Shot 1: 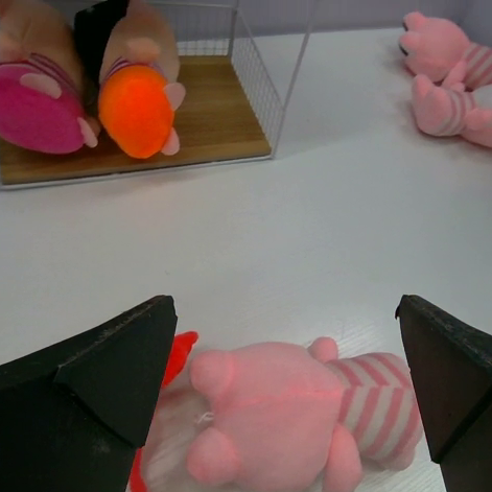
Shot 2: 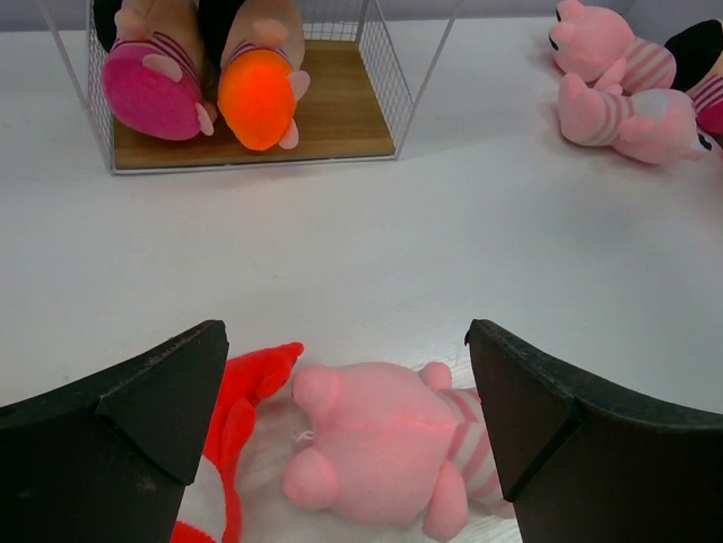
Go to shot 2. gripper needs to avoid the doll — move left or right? Right.
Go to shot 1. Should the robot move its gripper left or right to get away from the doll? Right.
